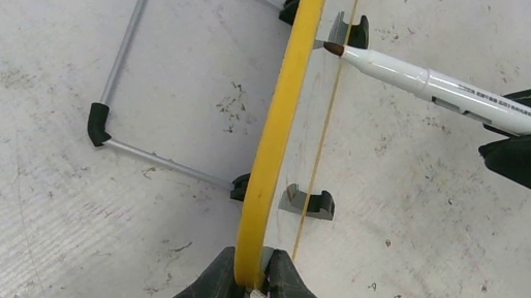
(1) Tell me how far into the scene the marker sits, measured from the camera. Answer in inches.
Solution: 5.9
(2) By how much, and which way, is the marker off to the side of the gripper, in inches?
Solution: right by 3.4
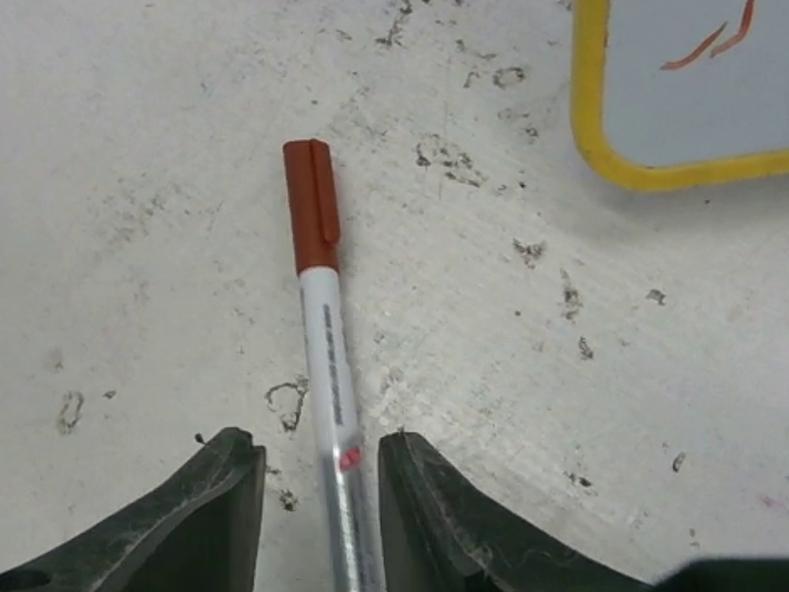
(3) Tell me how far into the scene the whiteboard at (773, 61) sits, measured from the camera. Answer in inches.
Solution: 5.6
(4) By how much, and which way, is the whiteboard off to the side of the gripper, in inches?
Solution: right by 3.5
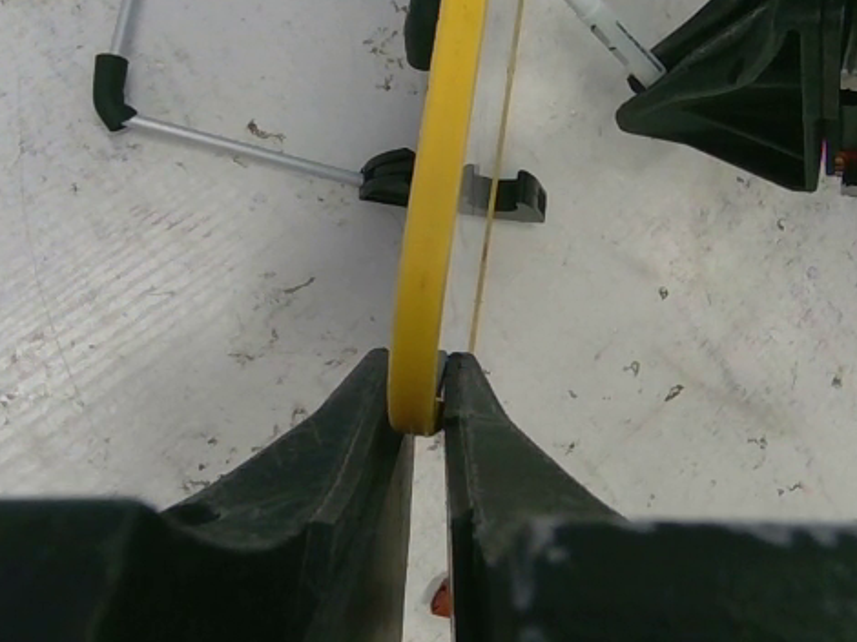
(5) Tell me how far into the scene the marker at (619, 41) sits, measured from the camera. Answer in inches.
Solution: 11.5
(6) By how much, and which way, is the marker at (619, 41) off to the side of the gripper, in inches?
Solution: right by 2.6
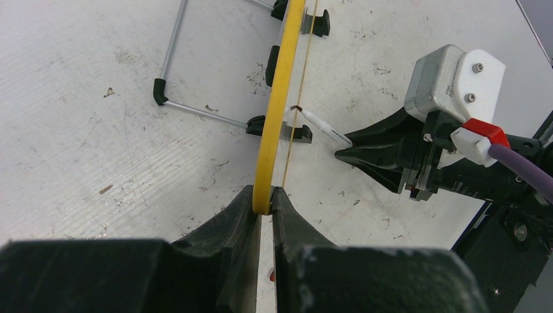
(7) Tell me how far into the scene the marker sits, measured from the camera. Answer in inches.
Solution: 11.6
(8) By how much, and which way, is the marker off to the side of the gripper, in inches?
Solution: right by 2.8
